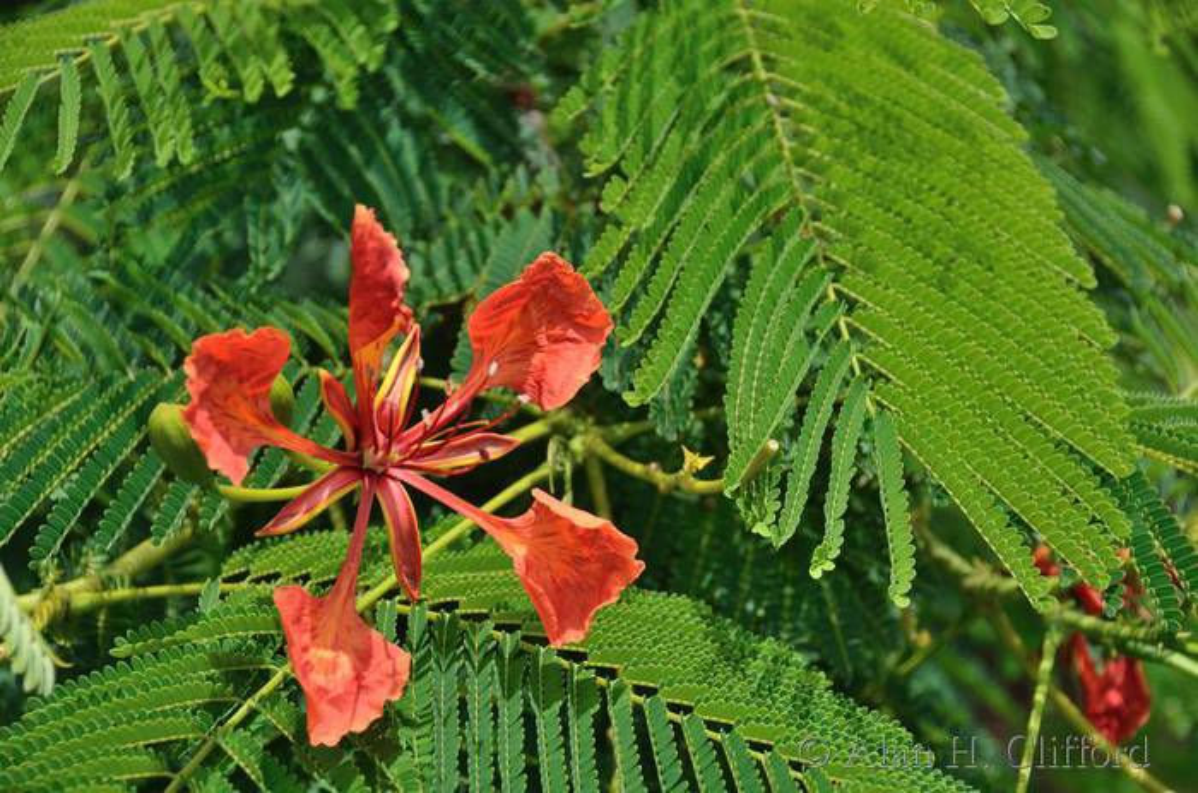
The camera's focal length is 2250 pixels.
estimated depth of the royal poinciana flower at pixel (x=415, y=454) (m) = 0.468
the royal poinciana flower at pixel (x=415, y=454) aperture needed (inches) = 4.2
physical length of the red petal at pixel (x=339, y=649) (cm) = 4.9
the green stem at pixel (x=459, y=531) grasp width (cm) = 0.3
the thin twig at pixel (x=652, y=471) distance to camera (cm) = 49.9
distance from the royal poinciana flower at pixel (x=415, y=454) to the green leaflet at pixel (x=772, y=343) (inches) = 3.1
